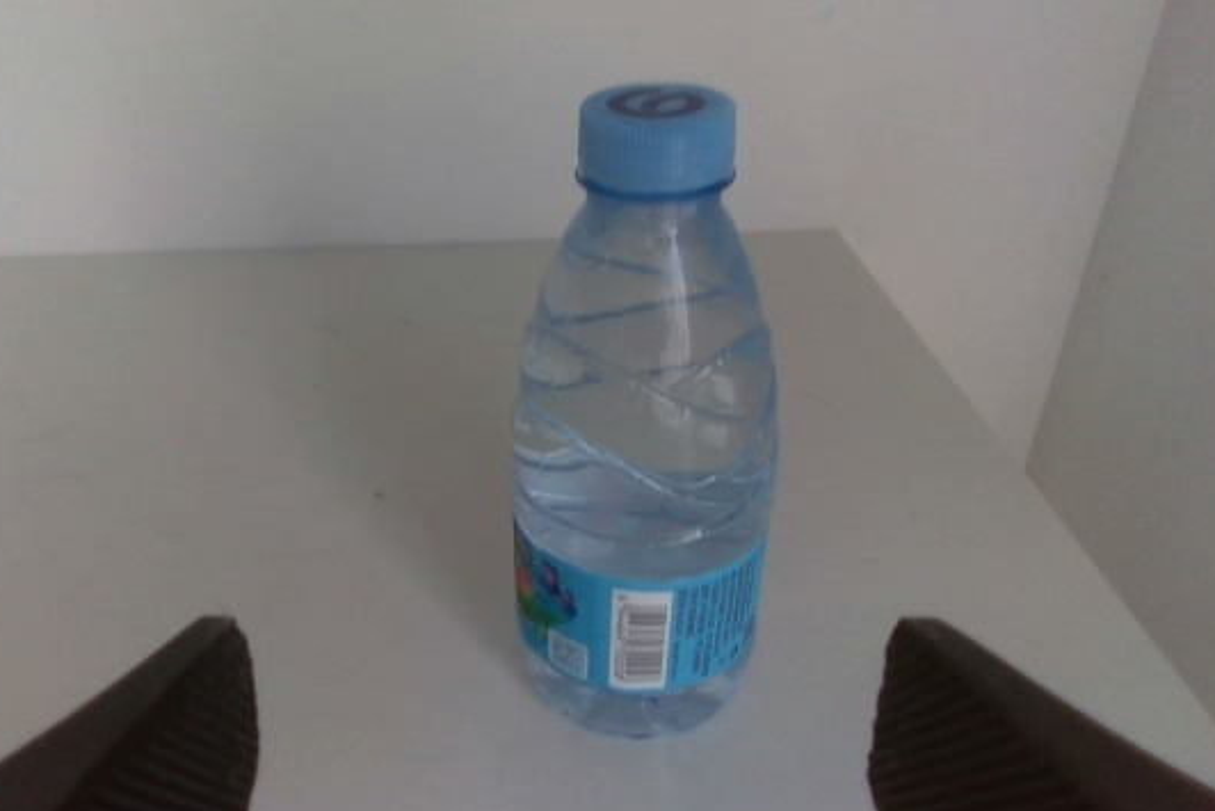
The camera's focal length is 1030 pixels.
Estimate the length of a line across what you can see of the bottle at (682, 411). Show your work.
Real span ≈ 5.9 cm
Edges: (515, 411), (775, 411)
Span in pixels = 775 − 515 = 260 px
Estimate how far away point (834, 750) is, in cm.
27.1
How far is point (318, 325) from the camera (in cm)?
48.5
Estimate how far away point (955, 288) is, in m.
0.563
